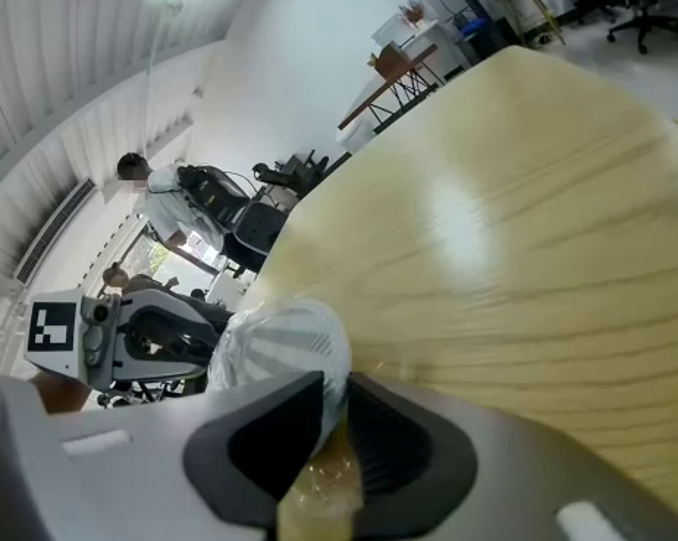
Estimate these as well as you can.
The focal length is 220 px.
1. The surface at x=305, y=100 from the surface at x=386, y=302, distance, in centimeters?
approx. 376.1 centimeters
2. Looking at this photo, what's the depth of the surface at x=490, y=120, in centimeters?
approx. 15.6 centimeters
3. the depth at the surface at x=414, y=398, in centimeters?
approx. 7.6 centimeters
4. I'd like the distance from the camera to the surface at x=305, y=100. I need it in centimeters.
approx. 282.3 centimeters
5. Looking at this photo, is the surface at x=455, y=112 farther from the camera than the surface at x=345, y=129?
no
